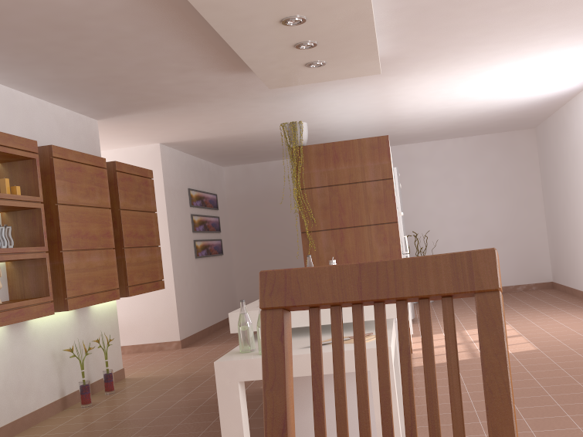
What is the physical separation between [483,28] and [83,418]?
406cm

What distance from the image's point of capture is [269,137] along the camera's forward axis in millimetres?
8755

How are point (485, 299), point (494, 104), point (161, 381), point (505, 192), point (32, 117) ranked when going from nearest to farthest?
1. point (485, 299)
2. point (32, 117)
3. point (161, 381)
4. point (494, 104)
5. point (505, 192)

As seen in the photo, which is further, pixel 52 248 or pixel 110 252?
pixel 110 252

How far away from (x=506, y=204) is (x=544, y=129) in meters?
1.34

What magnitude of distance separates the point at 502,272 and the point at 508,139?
208 centimetres

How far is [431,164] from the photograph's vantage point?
1080 centimetres

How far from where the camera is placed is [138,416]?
4.90m

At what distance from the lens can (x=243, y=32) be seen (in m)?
4.03

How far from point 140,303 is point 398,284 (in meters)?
7.77

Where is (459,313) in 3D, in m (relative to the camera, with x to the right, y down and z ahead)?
(2.13, 1.21, 8.61)

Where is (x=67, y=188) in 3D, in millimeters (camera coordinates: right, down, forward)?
(-1659, -225, 5149)

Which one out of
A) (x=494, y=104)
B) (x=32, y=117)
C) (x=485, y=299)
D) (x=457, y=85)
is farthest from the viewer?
(x=494, y=104)

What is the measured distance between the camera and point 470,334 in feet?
22.5

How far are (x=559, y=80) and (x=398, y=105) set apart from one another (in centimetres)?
168

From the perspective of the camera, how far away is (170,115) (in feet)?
22.4

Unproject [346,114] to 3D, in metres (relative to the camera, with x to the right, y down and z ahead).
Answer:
(0.62, -1.17, 7.75)

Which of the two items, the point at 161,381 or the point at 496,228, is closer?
the point at 161,381

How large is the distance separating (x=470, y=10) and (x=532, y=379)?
2518mm

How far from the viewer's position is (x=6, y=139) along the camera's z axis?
442cm

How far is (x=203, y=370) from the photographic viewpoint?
21.4 ft

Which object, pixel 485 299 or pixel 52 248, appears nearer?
pixel 485 299

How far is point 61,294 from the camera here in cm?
496
